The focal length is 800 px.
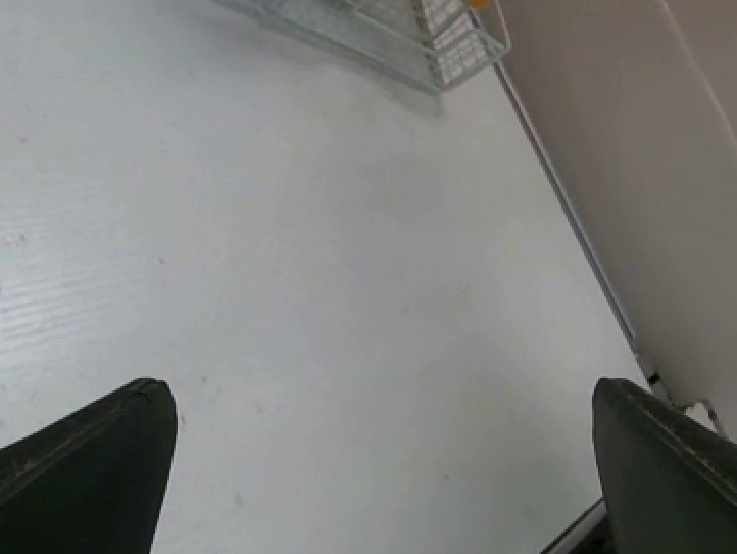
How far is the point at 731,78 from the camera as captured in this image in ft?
2.33

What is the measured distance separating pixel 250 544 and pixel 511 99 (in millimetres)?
541

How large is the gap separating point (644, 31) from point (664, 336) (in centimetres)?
29.6

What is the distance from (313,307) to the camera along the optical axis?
0.46 meters

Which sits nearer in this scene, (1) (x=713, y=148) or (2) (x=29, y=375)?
(2) (x=29, y=375)

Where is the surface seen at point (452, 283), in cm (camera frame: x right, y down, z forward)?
(6.0, 0.5, 56.6)

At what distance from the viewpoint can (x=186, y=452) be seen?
0.36 metres

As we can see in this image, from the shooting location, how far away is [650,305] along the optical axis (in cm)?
78.9

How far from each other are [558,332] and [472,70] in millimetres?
230

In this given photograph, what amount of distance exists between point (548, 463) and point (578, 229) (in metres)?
0.28

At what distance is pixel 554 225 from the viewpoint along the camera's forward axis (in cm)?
71.4

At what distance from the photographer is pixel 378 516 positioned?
42.7 cm

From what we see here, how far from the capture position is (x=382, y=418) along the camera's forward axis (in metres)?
0.46

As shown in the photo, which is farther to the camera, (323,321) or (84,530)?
(323,321)

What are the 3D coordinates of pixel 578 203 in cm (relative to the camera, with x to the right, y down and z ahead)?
(21.8, -7.6, 81.9)

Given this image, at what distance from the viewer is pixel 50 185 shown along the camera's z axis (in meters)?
0.38

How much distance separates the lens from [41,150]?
38.2 centimetres

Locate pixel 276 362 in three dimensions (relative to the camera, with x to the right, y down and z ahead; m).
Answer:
(-0.048, 0.046, 0.425)

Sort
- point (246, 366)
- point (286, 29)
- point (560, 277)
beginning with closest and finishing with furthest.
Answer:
point (246, 366)
point (286, 29)
point (560, 277)

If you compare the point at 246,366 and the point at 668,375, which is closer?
the point at 246,366

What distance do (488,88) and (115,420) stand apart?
66.5 centimetres

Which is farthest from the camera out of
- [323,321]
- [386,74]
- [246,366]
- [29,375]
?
[386,74]

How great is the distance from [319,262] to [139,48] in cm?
15.6
